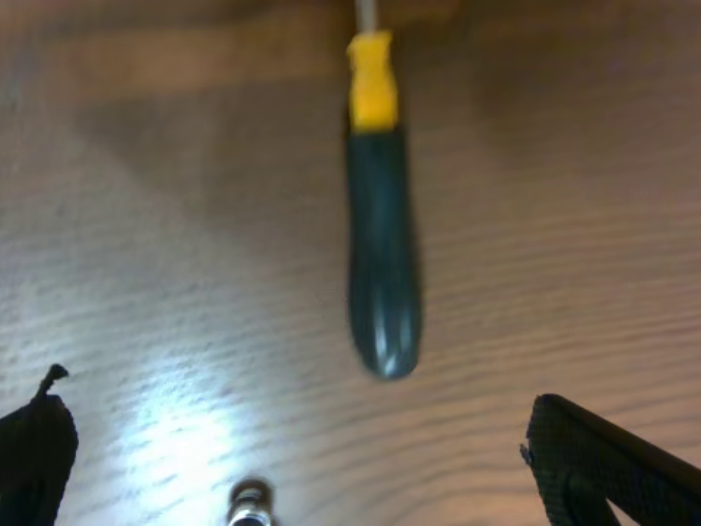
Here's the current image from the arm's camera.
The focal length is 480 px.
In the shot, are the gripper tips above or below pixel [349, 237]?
Below
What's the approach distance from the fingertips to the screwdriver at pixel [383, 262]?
5.0 centimeters
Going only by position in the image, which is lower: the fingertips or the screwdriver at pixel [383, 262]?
The fingertips
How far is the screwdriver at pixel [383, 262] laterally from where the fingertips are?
Right by 2.4 centimeters
